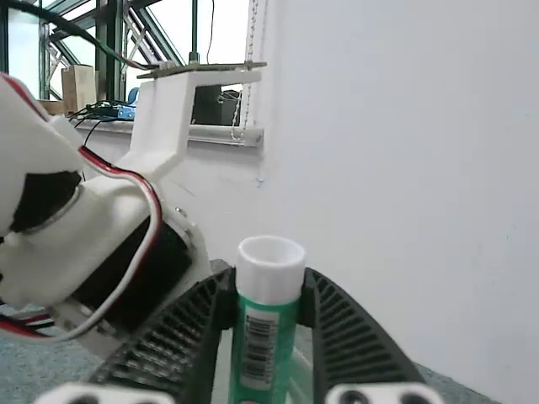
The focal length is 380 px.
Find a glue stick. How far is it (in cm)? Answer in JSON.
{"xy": [270, 268], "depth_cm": 10.9}
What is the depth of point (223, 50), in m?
1.043
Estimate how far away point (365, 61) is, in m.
0.536
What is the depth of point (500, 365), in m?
0.425
